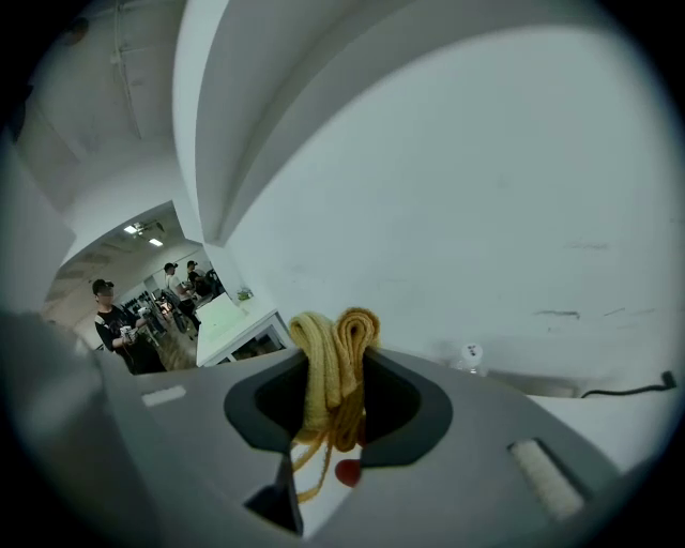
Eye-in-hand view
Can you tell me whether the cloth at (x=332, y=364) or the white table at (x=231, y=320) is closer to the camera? the cloth
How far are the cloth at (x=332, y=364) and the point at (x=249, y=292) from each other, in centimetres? 169.8 centimetres
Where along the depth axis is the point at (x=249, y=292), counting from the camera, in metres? 1.496 metres
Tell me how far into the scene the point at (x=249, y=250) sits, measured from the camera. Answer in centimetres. 85.2 centimetres
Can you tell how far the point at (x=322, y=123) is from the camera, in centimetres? 22.4 centimetres
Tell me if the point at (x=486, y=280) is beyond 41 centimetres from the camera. no
